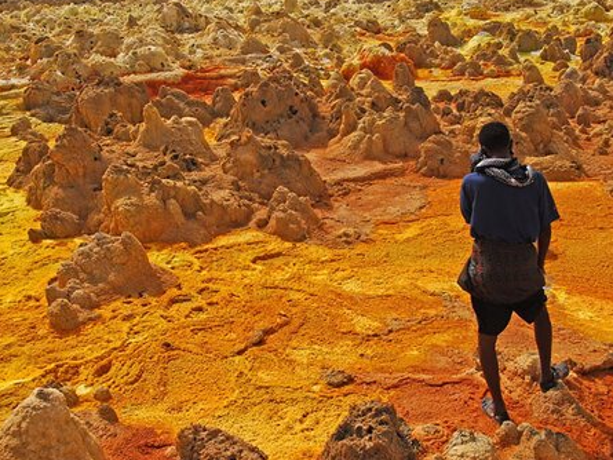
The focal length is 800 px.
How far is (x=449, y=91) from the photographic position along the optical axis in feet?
40.6

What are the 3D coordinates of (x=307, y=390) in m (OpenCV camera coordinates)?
(0.01, 0.90, 4.45)

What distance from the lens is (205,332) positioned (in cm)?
519

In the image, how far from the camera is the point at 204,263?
20.9ft

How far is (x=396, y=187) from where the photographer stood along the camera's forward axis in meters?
8.19

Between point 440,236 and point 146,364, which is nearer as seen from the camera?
point 146,364

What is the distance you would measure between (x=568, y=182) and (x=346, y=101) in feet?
10.3

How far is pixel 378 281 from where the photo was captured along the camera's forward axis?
5.95 m

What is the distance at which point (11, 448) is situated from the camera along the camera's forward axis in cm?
324

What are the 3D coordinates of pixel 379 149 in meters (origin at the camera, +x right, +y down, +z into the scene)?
(0.83, -0.91, 9.00)

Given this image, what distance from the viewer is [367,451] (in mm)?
3382

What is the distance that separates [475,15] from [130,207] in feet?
52.5

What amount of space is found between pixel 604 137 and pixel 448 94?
8.63ft

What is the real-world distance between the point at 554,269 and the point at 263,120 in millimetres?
4621

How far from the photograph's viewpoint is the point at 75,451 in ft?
10.8

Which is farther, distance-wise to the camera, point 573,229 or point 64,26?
point 64,26

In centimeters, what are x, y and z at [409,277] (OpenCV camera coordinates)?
(78, 36, 601)

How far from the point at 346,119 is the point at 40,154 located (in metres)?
3.51

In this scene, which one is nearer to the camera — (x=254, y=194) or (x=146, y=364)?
(x=146, y=364)

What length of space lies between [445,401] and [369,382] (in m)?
0.48

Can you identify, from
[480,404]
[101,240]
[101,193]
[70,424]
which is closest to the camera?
[70,424]

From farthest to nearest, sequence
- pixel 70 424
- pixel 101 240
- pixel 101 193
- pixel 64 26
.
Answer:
pixel 64 26 → pixel 101 193 → pixel 101 240 → pixel 70 424

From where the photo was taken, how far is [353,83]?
11142mm
